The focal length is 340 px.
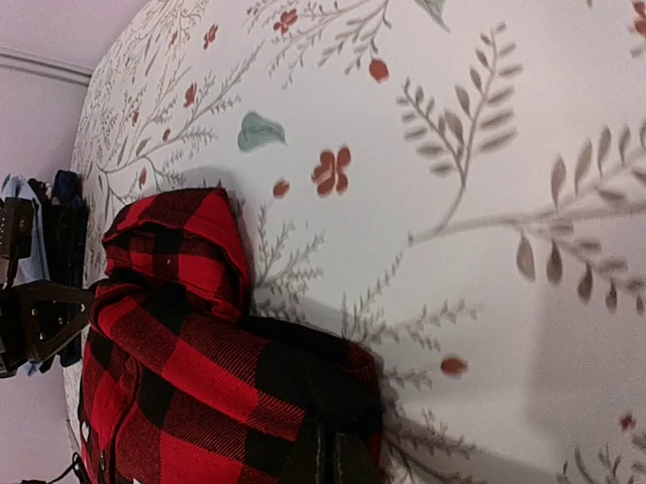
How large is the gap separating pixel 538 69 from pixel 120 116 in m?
0.302

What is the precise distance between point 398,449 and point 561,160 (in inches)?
3.37

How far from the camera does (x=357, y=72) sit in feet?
0.325

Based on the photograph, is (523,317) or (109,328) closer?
(523,317)

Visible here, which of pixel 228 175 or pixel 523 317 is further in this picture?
pixel 228 175

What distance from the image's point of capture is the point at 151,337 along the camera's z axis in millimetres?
117

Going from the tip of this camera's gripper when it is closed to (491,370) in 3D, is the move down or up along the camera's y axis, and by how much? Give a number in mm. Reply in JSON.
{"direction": "up", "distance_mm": 22}

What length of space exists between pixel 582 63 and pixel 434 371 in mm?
85

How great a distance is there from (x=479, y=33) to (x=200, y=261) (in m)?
0.122

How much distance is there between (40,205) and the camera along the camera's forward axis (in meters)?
0.290

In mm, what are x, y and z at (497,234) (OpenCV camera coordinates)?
(40, -1, 73)

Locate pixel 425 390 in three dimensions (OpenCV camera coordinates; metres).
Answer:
(0.026, 0.039, 0.081)

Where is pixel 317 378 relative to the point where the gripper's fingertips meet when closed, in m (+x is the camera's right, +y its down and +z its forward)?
(-0.003, -0.014, -0.004)

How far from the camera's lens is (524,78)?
6.8 centimetres

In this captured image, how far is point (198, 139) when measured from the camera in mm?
155

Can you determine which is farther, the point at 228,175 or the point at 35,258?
the point at 35,258

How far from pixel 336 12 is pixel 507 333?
0.380 feet

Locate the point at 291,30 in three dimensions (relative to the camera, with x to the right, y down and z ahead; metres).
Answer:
(-0.013, -0.084, 0.120)

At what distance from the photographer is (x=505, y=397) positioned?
6.8 centimetres

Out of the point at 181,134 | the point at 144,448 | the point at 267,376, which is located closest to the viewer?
the point at 267,376

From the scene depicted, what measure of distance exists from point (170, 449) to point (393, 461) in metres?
0.089

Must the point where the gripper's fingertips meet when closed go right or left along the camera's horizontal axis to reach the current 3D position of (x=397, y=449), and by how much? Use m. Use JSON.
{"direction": "right", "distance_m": 0.019}

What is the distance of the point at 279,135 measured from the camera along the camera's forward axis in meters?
0.119

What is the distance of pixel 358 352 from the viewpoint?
9.2cm

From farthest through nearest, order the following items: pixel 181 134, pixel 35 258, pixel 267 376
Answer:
pixel 35 258, pixel 181 134, pixel 267 376

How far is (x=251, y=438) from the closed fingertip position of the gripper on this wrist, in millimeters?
27

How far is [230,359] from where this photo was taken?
0.333ft
